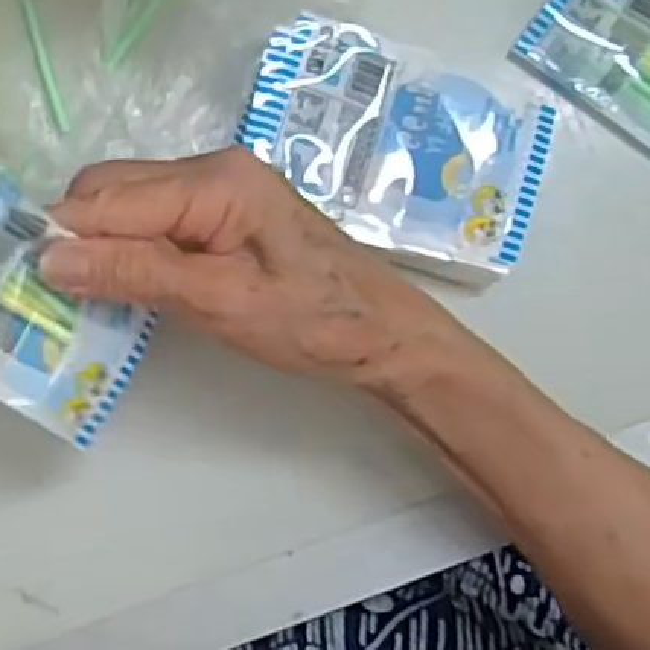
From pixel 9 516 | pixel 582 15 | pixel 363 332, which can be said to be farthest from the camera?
pixel 582 15

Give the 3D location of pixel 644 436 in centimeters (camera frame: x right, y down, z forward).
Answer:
(12.2, 4.1, 40.7)

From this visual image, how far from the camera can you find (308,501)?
0.381 m

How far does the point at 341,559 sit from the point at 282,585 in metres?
0.024

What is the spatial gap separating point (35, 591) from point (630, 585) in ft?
0.672

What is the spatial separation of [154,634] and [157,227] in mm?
167

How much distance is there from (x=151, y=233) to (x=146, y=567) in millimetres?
144

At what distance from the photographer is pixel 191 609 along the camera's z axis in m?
0.383

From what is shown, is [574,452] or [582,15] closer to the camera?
[574,452]

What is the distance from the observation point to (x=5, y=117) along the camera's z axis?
380 mm

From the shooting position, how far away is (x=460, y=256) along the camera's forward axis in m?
0.376

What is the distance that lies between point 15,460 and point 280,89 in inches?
6.61

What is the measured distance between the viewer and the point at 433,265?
1.252 feet

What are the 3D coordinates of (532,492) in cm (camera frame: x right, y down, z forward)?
(6.4, 5.1, 33.0)

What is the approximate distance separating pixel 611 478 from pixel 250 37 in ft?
0.676

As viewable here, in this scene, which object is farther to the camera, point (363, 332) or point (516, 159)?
point (516, 159)

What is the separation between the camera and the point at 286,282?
0.971 feet

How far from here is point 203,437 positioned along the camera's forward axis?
37.6 centimetres

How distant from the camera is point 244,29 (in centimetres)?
38.2

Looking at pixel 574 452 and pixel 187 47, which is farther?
pixel 187 47

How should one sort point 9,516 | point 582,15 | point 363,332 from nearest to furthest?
point 363,332
point 9,516
point 582,15

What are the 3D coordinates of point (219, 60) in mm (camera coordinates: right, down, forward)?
(-42, -105, 389)

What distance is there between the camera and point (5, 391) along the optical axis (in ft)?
0.969
